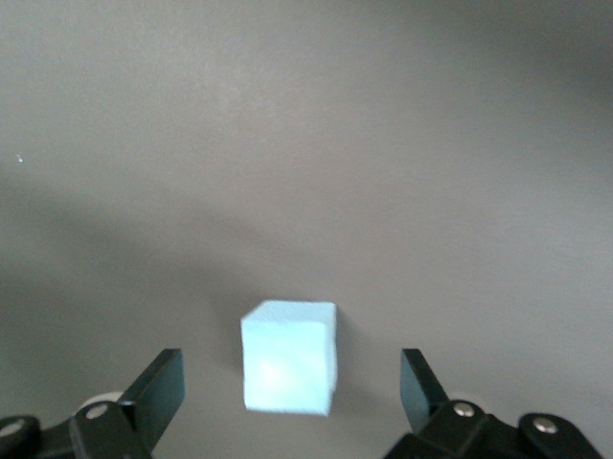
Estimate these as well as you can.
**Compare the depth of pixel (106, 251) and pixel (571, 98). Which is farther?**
Farther: pixel (106, 251)

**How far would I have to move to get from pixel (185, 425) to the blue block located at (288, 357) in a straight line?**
They're about 15.6 cm apart.

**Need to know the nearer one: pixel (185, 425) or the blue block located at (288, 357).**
The blue block located at (288, 357).

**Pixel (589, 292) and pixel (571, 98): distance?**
Just about 14.6 cm.

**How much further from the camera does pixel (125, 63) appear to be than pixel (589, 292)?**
Pixel (125, 63) sits 4.2 cm further back.

